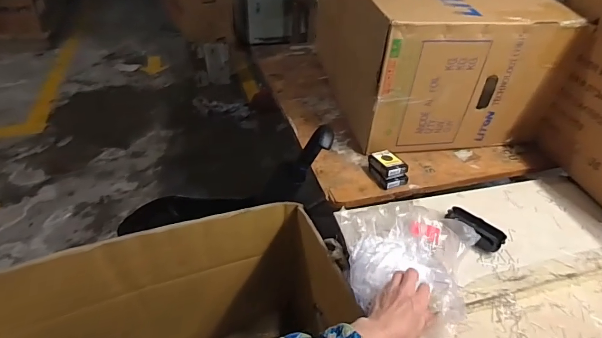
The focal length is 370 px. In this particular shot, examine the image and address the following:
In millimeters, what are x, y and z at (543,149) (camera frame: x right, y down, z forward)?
(596, -48, 884)

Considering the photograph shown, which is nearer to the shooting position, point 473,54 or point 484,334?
point 484,334

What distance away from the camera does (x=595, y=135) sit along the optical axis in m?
0.761

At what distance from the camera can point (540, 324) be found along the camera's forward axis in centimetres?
55.9

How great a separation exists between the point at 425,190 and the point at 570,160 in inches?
14.16

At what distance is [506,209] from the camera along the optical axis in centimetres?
74.9

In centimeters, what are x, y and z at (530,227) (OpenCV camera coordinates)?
(45.6, 11.6, 71.7)

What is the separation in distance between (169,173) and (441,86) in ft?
4.404

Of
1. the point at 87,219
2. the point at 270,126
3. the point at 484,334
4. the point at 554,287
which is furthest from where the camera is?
the point at 270,126

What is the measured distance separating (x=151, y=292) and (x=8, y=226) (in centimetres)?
103.9

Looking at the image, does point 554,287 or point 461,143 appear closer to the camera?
point 554,287

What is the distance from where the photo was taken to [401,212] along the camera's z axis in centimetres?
65.7

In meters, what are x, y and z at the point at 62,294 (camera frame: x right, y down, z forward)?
(-0.417, 0.221, 0.676)

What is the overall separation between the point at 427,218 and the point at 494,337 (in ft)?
0.679

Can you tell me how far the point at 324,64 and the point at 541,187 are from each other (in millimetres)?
677

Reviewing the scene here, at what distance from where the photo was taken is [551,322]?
563mm

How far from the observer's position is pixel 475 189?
79.1 cm

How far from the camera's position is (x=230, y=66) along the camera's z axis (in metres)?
2.425

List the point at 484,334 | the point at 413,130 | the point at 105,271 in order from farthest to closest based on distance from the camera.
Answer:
the point at 413,130
the point at 105,271
the point at 484,334

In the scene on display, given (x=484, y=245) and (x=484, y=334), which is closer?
(x=484, y=334)

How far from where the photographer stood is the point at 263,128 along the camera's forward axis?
2.178 meters

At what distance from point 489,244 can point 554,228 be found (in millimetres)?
170

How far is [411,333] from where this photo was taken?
1.582ft
